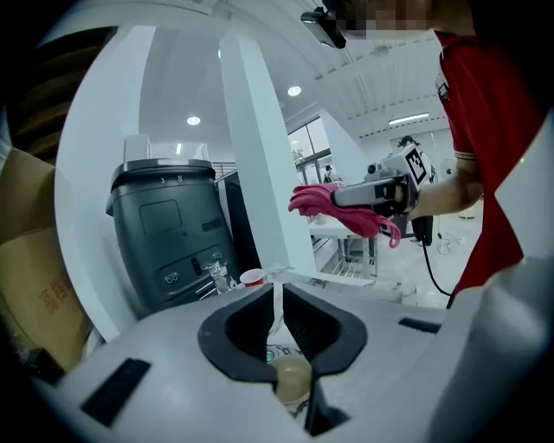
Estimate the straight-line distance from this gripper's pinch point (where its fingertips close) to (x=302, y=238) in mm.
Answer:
539

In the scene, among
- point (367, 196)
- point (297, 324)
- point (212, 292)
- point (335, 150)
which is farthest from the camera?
point (335, 150)

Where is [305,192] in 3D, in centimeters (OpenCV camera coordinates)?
(4.0, -4.1, 19.0)

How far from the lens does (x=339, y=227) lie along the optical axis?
812 mm

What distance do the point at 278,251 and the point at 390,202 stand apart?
50.0cm

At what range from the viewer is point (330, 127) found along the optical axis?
434.2cm

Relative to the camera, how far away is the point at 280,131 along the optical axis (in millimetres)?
588

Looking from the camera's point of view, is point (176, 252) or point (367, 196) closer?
point (367, 196)

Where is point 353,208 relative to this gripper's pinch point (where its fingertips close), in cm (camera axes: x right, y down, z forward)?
(9.8, -6.9, 5.9)

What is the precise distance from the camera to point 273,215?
0.56 m

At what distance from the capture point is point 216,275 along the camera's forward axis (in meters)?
0.26

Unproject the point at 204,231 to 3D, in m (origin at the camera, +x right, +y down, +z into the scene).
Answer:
(-0.349, 0.055, 0.570)

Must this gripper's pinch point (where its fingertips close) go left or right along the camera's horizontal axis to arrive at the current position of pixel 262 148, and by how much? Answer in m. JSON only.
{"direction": "left", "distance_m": 0.075}

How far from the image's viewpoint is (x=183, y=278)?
0.46 metres

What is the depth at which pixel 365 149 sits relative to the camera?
158.37 inches

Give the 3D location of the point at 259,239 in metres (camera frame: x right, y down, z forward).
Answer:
(-0.103, 0.103, 0.689)

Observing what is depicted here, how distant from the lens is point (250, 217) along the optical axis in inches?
27.23

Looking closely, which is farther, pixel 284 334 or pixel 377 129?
pixel 377 129

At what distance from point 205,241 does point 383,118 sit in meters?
4.85

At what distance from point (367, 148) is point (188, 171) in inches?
222.27

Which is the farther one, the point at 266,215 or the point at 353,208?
the point at 266,215

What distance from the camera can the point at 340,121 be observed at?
2.55m

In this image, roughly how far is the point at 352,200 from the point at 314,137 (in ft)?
19.84

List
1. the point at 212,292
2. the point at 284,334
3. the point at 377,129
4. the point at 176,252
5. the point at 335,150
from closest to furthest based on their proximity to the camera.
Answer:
the point at 284,334, the point at 176,252, the point at 212,292, the point at 377,129, the point at 335,150

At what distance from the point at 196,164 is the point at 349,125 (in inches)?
158.99

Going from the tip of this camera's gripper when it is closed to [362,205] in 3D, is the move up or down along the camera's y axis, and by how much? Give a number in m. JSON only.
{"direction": "up", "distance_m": 0.074}

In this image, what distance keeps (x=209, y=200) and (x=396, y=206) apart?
0.71 m
